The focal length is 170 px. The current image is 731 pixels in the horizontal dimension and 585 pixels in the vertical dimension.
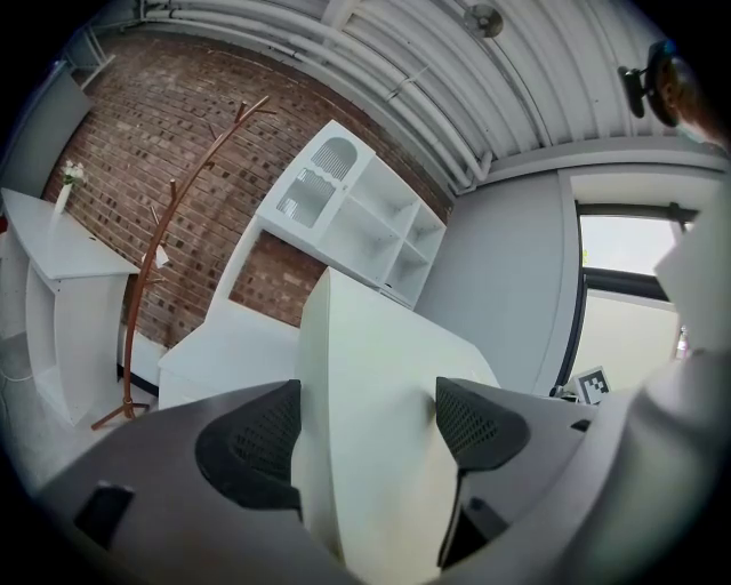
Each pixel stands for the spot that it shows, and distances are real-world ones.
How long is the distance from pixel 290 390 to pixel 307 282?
1051 mm

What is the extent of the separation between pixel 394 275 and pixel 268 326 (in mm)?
917

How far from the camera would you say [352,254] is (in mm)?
1105

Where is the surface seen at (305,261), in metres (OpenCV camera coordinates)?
(-0.386, -0.205, 1.039)

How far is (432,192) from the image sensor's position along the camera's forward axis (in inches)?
58.36

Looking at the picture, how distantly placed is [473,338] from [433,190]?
139.5cm

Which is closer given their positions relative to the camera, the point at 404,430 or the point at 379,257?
the point at 404,430

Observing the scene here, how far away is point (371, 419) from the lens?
0.227 ft

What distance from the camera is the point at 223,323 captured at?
2.225ft

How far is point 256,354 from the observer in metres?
0.628

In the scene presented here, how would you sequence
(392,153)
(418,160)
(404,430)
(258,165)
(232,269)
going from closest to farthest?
1. (404,430)
2. (232,269)
3. (258,165)
4. (392,153)
5. (418,160)

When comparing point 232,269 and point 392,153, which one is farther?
point 392,153

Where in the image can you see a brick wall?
[136,136]

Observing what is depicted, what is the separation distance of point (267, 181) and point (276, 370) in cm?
105.3

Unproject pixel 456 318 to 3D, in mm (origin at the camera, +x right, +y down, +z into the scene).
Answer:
(644, 178, 1165)

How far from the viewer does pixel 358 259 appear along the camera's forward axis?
3.705 feet

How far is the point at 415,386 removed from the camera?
9.7 cm

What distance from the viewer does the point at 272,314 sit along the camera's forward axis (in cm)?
98.1
